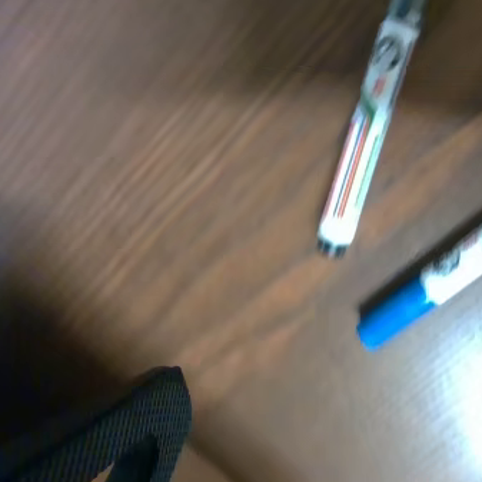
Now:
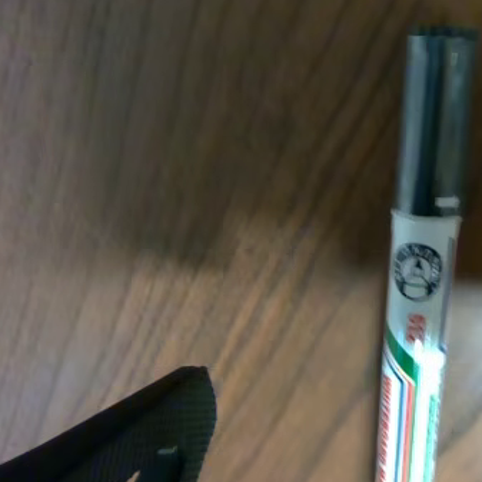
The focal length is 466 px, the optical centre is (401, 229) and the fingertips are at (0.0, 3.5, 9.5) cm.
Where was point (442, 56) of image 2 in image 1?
out of view
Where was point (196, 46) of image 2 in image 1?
out of view
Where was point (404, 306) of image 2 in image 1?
[375, 74]
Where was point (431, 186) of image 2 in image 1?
[408, 5]
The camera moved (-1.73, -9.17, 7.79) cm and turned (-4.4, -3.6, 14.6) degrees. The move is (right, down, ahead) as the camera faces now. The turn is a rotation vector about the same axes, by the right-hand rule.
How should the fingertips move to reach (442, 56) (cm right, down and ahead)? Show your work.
Match in image 1: out of view, so can't triangulate
Depth: about 9.3 cm
Right of the camera = (x - centre x) * depth / focal length = (442 - 401) * 9.3 / 466 = 0.8 cm
Down from the camera = (y - centre y) * depth / focal length = (56 - 229) * 9.3 / 466 = -3.5 cm
Offset = (right, down, depth) - fingertips = (0.8, -3.5, 9.3) - (0.0, 3.5, 9.5) = (0.8, -7.0, -0.2) cm
Would the fingertips close on that exact spot? no
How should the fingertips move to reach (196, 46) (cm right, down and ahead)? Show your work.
Match in image 1: out of view, so can't triangulate
Depth: about 11.2 cm
Right of the camera = (x - centre x) * depth / focal length = (196 - 401) * 11.2 / 466 = -4.9 cm
Down from the camera = (y - centre y) * depth / focal length = (46 - 229) * 11.2 / 466 = -4.4 cm
Offset = (right, down, depth) - fingertips = (-4.9, -4.4, 11.2) - (0.0, 3.5, 9.5) = (-4.9, -7.9, 1.7) cm
Would the fingertips close on that exact spot? no
